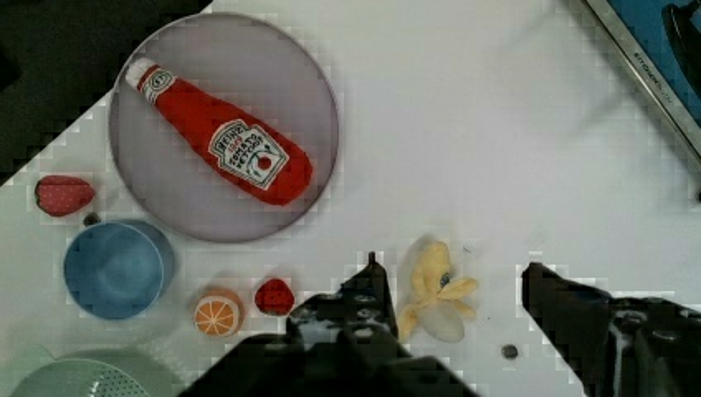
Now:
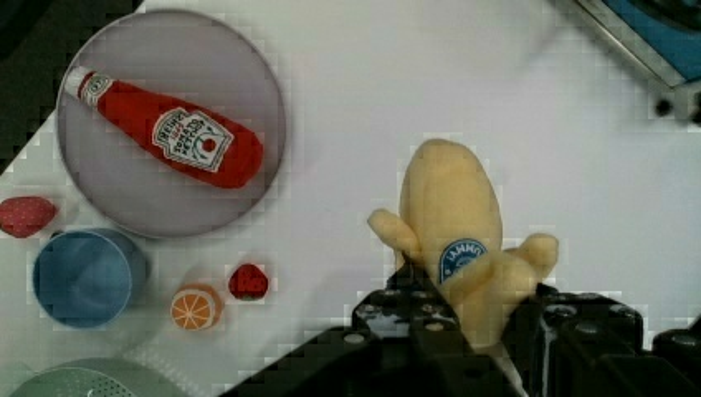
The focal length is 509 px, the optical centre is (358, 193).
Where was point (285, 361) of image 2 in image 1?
on the gripper
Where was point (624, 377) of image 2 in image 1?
on the gripper
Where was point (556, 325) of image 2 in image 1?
on the gripper
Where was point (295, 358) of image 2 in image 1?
on the gripper
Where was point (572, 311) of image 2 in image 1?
on the gripper
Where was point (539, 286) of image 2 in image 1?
on the gripper
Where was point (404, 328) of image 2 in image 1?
on the gripper
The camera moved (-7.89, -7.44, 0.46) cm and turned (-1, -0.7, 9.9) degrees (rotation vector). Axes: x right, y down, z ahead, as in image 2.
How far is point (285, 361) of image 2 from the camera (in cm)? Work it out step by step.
Match in image 1: it moves with the camera, so can't triangulate
Estimated depth ≈ 9.9 cm
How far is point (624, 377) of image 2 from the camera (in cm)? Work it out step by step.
Match in image 1: it moves with the camera, so can't triangulate
Estimated depth ≈ 8.9 cm
